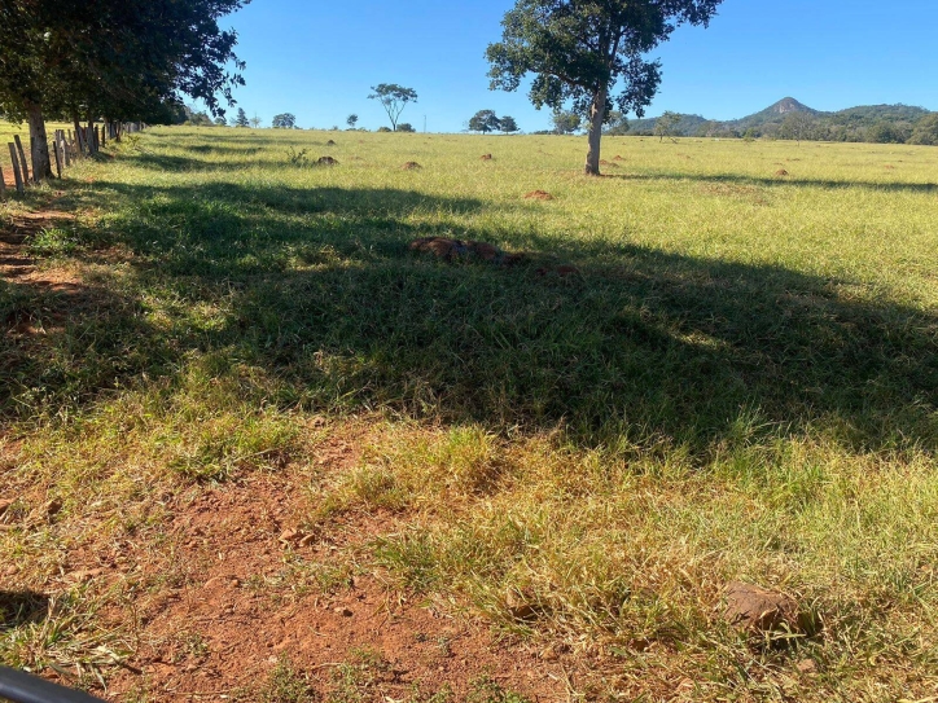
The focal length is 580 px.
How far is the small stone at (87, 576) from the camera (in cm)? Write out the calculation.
Edge pixels: (66, 578), (104, 570)
Real size ≈ 17.9 cm
Apparent size = √((104 − 66)² + (578 − 570)²) = 39 px
Distance = focal length × real size ÷ apparent size = 580 × 17.9 ÷ 39 = 266.2 cm
